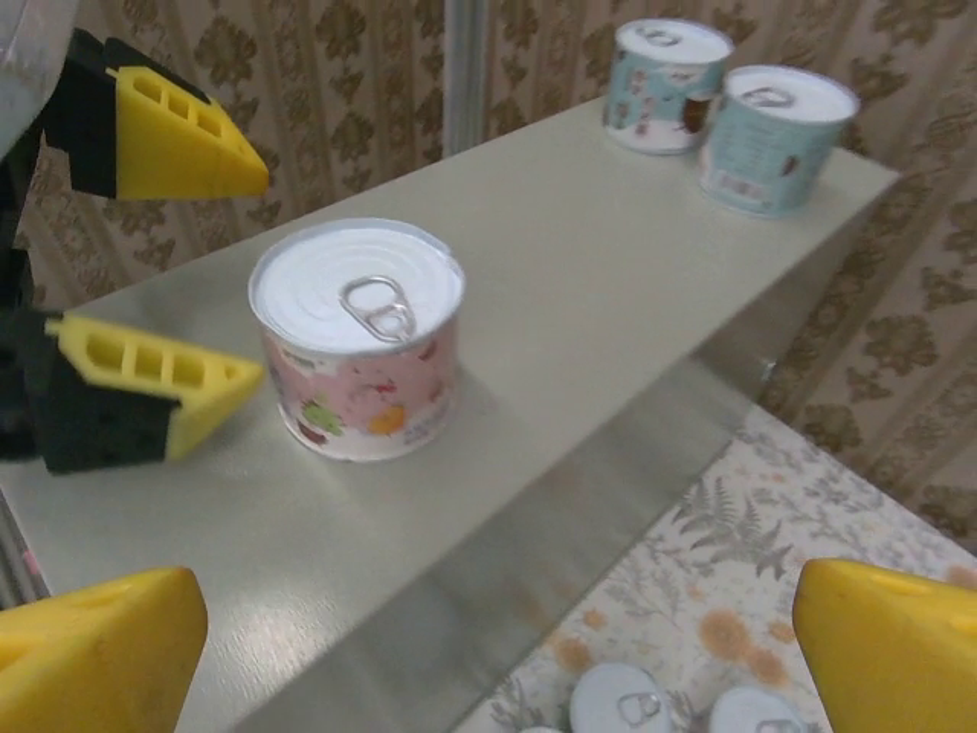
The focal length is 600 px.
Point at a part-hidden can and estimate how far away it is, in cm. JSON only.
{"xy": [782, 118], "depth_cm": 32.8}
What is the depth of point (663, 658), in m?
0.524
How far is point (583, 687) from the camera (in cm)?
44.8
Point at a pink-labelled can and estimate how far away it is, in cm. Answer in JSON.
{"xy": [354, 297], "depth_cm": 20.9}
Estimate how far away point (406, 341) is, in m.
0.195
